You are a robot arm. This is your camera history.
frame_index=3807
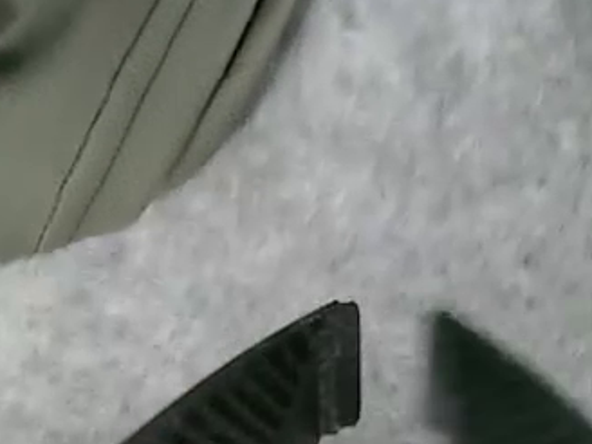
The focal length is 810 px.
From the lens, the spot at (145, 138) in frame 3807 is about 19.3 centimeters away.
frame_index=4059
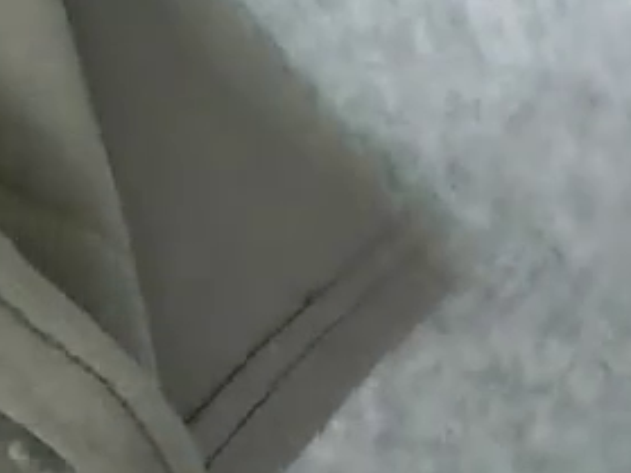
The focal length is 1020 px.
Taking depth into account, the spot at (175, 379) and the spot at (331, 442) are 4.7 centimeters apart.
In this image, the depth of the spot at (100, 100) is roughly 21.0 centimeters.
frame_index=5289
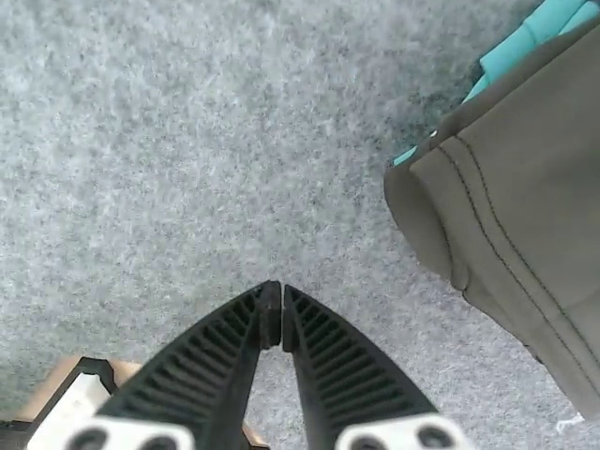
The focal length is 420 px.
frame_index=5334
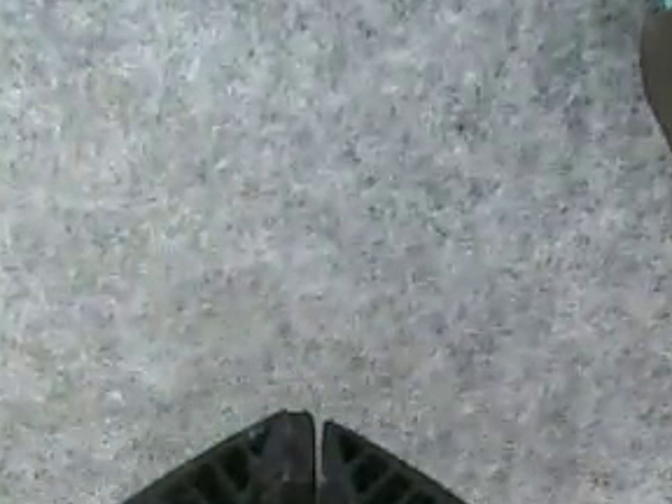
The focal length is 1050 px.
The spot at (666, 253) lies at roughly 19.3 centimeters from the camera.
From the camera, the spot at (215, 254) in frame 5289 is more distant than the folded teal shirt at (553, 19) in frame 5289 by 4.5 centimeters.
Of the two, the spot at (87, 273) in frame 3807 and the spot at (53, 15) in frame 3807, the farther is the spot at (87, 273) in frame 3807.
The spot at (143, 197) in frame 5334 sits 19.5 centimeters from the camera.
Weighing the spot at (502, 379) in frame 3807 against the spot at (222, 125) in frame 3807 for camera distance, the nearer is the spot at (502, 379) in frame 3807.
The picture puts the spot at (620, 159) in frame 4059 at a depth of 24.9 centimeters.
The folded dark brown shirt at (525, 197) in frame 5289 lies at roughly 14.9 centimeters from the camera.
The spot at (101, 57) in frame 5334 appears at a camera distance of 18.5 centimeters.
